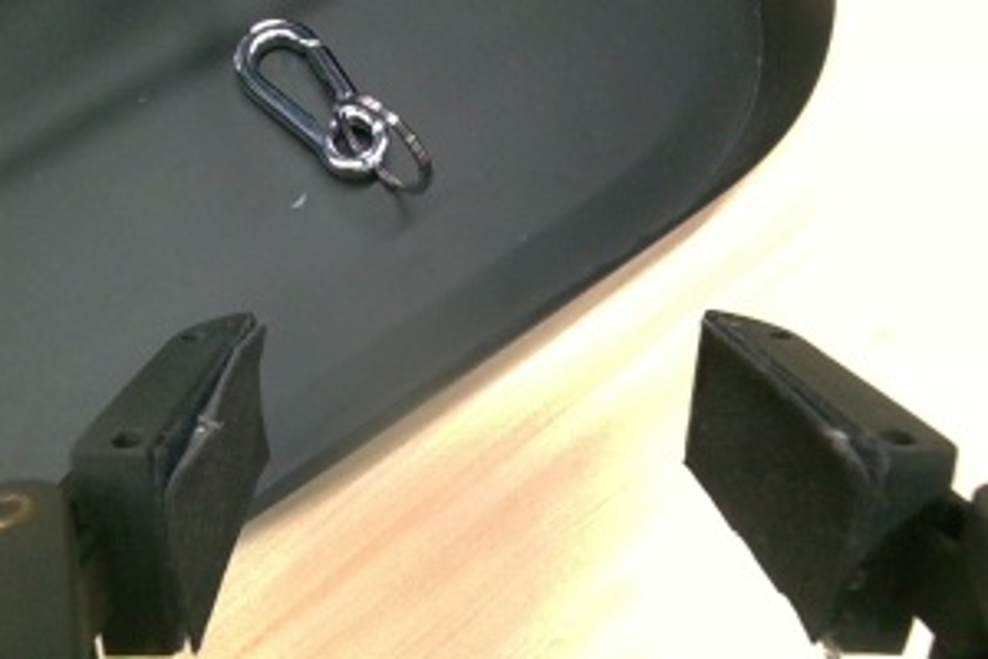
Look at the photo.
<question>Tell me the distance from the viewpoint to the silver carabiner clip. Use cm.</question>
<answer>roughly 18.9 centimetres</answer>
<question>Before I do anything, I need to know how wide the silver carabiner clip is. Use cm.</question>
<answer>roughly 2.1 centimetres</answer>
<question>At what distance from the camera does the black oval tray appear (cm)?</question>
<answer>roughly 17.6 centimetres</answer>
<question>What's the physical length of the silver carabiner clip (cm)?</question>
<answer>roughly 5.9 centimetres</answer>
